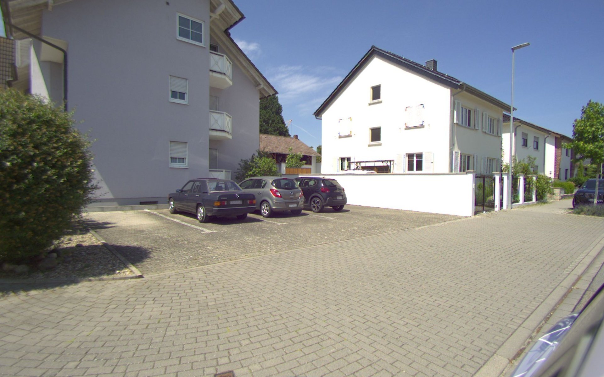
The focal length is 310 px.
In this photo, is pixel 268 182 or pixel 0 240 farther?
pixel 268 182

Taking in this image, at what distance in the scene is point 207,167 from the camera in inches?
684

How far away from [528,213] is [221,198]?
13369 millimetres

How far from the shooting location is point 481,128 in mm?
20931

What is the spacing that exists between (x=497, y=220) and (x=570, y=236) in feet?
9.39

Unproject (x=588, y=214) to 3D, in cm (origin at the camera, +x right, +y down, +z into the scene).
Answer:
(1299, 127, 1398)

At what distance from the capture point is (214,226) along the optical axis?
9202mm

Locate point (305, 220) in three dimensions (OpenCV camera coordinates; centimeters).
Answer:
(25, 116, 1065)

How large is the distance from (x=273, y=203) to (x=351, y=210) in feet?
14.8

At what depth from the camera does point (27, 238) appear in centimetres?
433

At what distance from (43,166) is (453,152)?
18887mm

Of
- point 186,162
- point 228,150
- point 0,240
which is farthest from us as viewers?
point 228,150

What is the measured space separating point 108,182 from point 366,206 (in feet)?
38.4

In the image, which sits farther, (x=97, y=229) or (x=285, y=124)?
(x=285, y=124)

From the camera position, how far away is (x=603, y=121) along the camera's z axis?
14.7 metres

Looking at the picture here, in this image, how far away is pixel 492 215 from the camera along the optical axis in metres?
12.7

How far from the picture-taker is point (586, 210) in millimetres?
15034

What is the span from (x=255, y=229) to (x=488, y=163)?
19.4 metres

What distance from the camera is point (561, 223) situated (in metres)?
11.2

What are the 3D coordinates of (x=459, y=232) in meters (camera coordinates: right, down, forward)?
(4.60, 1.31, 8.88)

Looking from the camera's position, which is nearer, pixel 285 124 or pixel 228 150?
pixel 228 150

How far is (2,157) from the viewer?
3.97 meters

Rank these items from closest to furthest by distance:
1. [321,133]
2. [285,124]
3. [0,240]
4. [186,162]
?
[0,240], [186,162], [321,133], [285,124]
